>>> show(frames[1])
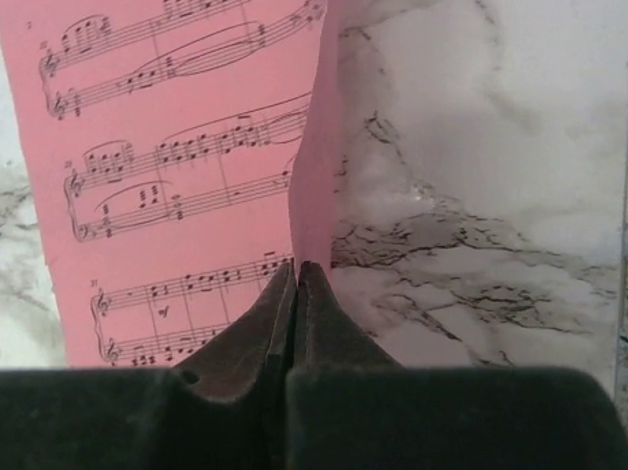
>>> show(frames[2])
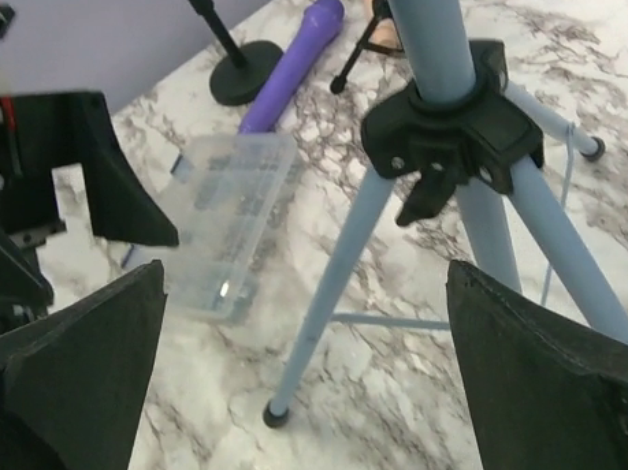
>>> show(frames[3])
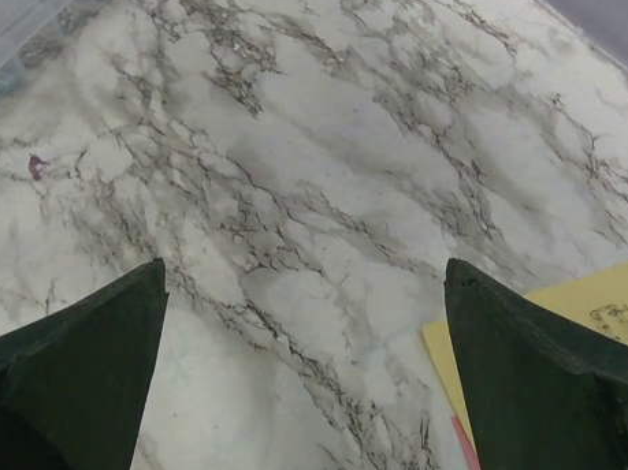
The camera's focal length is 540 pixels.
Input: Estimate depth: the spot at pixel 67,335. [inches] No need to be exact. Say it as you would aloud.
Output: four inches
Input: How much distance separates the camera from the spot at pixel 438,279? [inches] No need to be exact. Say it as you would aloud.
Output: fourteen inches
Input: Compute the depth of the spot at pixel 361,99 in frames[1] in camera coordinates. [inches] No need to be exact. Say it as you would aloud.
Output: eight inches
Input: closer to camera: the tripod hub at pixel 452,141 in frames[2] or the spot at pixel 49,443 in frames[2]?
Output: the spot at pixel 49,443 in frames[2]
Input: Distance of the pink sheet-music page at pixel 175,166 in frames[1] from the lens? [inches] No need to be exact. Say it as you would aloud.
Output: nine inches
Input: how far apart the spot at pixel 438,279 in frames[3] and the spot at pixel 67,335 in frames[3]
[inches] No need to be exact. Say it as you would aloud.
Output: eleven inches
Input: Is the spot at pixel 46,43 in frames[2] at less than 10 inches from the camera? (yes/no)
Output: no
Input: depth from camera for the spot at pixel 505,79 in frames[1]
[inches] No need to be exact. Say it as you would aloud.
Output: seven inches
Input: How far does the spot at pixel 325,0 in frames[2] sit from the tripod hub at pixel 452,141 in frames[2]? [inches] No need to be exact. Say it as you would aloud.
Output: twenty-two inches
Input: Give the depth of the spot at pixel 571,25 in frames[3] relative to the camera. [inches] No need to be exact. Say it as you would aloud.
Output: twenty inches
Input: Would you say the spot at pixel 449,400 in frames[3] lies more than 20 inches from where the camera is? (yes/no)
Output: no
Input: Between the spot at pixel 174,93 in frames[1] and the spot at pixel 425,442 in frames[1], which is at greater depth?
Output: the spot at pixel 174,93 in frames[1]
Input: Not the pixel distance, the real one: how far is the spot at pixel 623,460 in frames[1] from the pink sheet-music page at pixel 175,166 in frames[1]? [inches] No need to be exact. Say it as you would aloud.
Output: eight inches
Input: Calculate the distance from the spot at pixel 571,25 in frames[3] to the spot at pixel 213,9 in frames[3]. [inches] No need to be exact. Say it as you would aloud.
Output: fourteen inches
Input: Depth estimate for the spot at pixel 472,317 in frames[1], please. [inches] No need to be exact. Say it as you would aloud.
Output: eight inches
